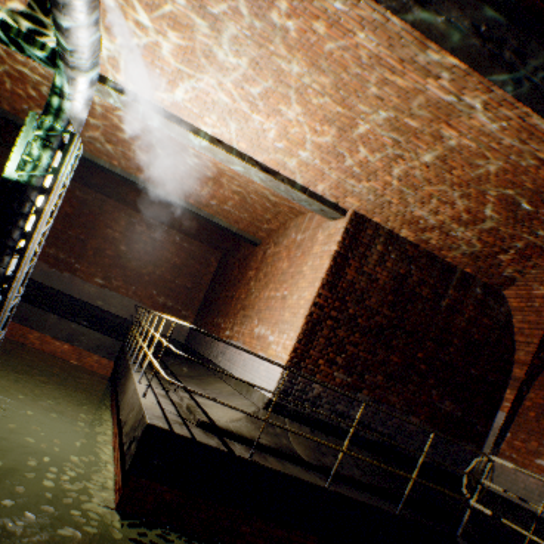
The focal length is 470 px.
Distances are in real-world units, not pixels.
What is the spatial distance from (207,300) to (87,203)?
18.2 ft

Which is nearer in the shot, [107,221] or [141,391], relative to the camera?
[141,391]

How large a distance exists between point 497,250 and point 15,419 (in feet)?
45.4

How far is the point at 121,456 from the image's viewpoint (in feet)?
21.4

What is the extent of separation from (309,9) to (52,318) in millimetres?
12218

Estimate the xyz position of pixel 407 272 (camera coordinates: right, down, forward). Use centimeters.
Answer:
(251, 10, 952)

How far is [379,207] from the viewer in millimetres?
8905

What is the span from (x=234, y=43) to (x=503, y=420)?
28.1ft

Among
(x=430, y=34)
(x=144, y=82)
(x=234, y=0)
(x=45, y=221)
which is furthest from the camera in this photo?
(x=144, y=82)

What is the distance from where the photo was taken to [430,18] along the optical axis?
14.2 feet

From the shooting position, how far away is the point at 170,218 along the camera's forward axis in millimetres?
17091

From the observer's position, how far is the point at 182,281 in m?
18.0

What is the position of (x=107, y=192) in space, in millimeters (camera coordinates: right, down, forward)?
(-5922, -2703, 16837)

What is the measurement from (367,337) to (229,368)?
3695 mm

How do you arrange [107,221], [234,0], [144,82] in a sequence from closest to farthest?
[234,0]
[144,82]
[107,221]

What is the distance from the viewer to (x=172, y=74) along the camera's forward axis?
24.4ft

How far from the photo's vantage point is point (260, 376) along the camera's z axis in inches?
366

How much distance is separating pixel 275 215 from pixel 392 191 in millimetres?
4401

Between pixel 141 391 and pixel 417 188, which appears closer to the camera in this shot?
pixel 141 391

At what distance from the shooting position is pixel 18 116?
11867 millimetres

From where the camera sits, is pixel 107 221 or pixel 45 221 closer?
pixel 45 221

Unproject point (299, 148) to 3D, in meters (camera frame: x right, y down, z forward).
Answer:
(0.37, -1.89, 8.10)

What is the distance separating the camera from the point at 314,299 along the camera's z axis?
8849 millimetres
